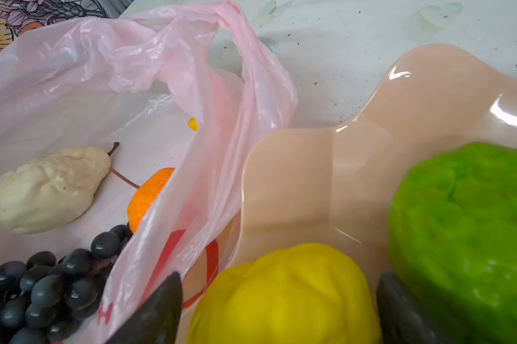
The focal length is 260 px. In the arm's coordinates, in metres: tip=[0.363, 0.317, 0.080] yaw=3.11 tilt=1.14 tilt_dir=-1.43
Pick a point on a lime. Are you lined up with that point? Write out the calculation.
Lime: at (514, 247)
Going straight down, the gripper lands at: (323, 310)
Gap right in the picture ≈ 0.072 m
Gap up in the picture ≈ 0.004 m
Picture right, in the arm's axes = (cos(yaw), sin(yaw)) = (cos(3.11), sin(3.11)) = (-1.000, 0.032)
Picture up, in the arm's axes = (-sin(yaw), cos(yaw)) = (-0.032, -1.000)
Move = gap right × picture right + gap up × picture up = 0.072 × (-1.000, 0.032) + 0.004 × (-0.032, -1.000) = (-0.072, -0.002) m
Target = tip + move = (0.363, 0.317) + (-0.072, -0.002) = (0.291, 0.315) m
Distance to move = √((-0.072)² + (-0.002)²) = 0.072 m
Lined up (within 0.02 m)? 0.072 ≥ 0.02, so no
